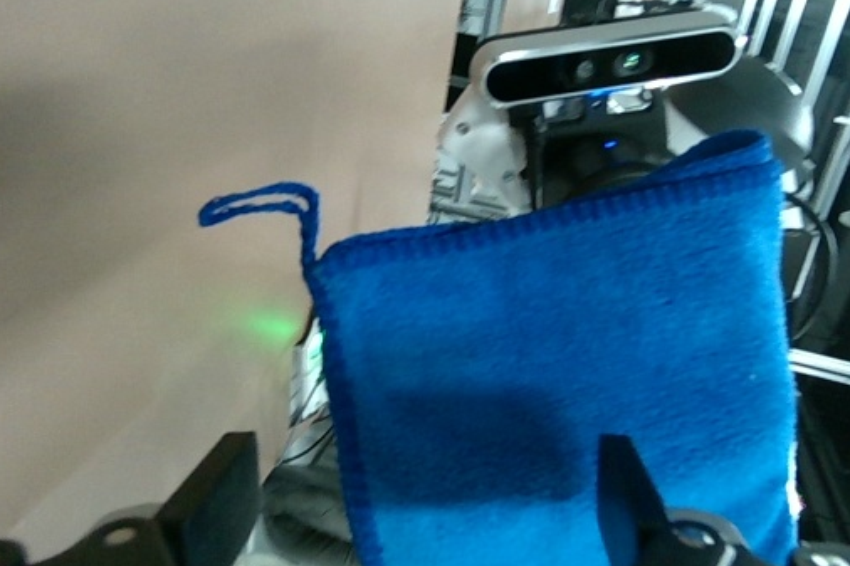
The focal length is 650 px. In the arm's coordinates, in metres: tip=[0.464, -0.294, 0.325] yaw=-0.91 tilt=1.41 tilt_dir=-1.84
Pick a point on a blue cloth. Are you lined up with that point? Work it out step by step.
Blue cloth: pixel (494, 345)
Spot straight below the gripper: (428, 480)
Gap right in the image ~ 0.033 m
Gap up in the image ~ 0.018 m
Image right, in the arm's axes = (cos(yaw), sin(yaw)) = (cos(-0.91), sin(-0.91)) = (0.614, -0.790)
Image up, in the arm's axes = (-sin(yaw), cos(yaw)) = (0.790, 0.614)
Move = gap right * image right + gap up * image up = 0.033 * (0.614, -0.790) + 0.018 * (0.790, 0.614) = (0.034, -0.015) m
Target = tip + move = (0.464, -0.294) + (0.034, -0.015) = (0.498, -0.309) m
Distance to move = sqrt(0.034**2 + (-0.015)**2) = 0.037 m
Lined up (within 0.02 m)? 0.037 >= 0.02, so no
